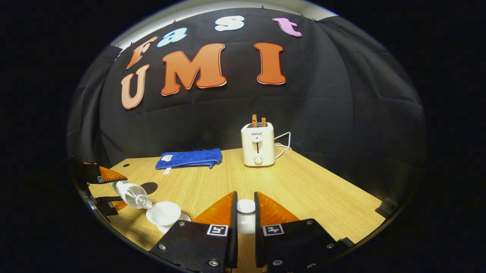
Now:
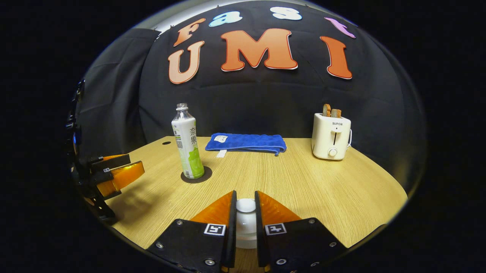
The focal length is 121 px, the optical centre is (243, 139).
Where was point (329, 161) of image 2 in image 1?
[259, 168]
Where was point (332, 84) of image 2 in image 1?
[264, 92]
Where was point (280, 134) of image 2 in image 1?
[220, 147]
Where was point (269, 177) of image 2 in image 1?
[198, 187]
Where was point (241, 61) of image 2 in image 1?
[177, 84]
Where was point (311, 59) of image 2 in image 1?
[241, 71]
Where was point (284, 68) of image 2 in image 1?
[214, 85]
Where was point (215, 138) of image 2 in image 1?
[163, 158]
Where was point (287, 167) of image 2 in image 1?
[216, 178]
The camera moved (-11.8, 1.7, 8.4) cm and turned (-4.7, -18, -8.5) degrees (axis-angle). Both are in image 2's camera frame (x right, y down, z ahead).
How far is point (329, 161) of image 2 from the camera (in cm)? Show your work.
Match in image 1: (259, 168)
Lens distortion: too large to triangulate
Depth by eye ≈ 34.5 cm
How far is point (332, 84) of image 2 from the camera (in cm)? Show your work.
Match in image 1: (264, 92)
Lens distortion: too large to triangulate
Depth by eye ≈ 43.6 cm
